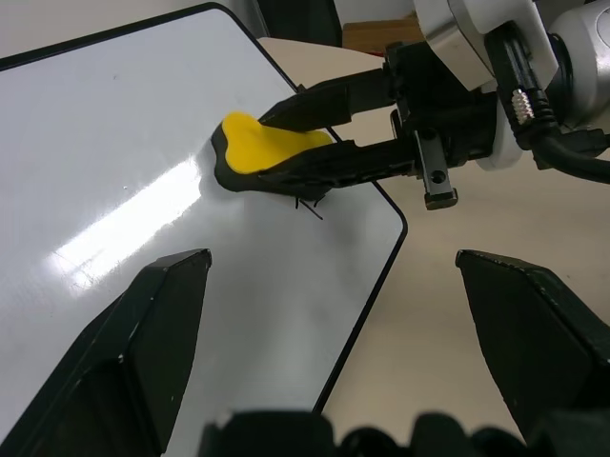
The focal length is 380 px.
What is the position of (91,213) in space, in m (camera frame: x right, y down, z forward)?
(-0.089, -0.007, 0.155)

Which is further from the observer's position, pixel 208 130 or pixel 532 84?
pixel 208 130

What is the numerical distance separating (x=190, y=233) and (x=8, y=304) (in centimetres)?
7.5

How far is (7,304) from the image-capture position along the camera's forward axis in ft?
0.419

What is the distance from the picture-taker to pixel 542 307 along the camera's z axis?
0.069 meters

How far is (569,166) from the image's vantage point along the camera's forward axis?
99 millimetres

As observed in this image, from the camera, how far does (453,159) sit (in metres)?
0.178

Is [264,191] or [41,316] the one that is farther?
[264,191]

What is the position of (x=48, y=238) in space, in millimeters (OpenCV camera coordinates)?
(-98, 3, 142)

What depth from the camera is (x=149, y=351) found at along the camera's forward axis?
64 mm

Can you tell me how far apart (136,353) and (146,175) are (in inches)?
5.27

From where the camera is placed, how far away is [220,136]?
0.195 meters

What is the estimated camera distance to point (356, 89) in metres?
0.191

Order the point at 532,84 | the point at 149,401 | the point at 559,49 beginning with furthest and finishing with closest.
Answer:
the point at 559,49 → the point at 532,84 → the point at 149,401

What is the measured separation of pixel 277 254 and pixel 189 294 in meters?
0.121

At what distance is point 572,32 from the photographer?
0.155m

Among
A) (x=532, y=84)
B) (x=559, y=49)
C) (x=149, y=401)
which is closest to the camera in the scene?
(x=149, y=401)

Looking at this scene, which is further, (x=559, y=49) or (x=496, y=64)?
(x=559, y=49)

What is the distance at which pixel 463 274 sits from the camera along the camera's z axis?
0.343ft

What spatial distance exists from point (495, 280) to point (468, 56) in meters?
0.085

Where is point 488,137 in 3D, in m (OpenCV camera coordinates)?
(0.084, -0.043, 0.172)

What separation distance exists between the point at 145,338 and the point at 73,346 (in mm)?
12

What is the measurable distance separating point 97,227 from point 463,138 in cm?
16.5
